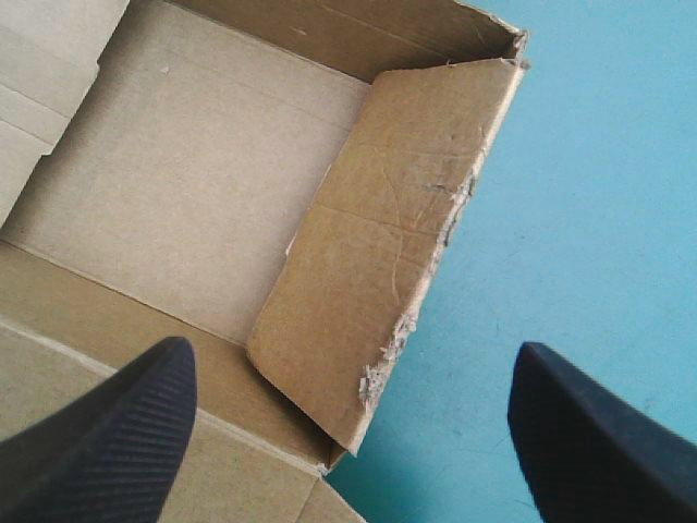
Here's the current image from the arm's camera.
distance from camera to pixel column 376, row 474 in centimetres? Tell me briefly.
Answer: Approximately 30.9cm.
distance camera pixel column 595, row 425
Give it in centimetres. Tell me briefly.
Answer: I'd say 8.6cm.
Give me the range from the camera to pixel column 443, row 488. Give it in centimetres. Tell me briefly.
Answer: Roughly 30.8cm from the viewpoint.
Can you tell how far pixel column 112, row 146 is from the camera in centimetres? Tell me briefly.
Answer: Close to 31.8cm.
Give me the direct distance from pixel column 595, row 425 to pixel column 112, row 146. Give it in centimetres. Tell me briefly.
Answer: Best guess: 30.3cm.
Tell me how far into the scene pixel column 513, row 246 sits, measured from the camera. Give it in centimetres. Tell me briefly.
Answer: 32.1cm, roughly.
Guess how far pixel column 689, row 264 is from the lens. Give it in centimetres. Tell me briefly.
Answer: 31.9cm or so.
